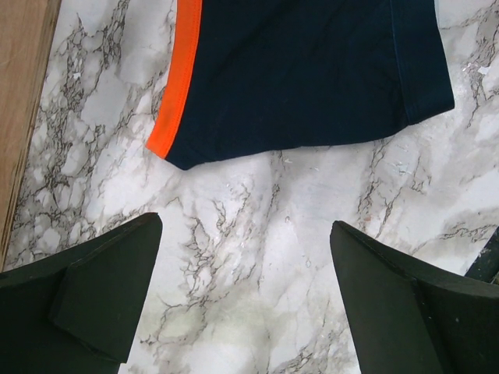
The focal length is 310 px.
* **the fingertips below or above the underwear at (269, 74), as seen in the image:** below
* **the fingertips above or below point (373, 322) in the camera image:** above
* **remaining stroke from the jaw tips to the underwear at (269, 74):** 158 mm
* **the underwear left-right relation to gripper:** right
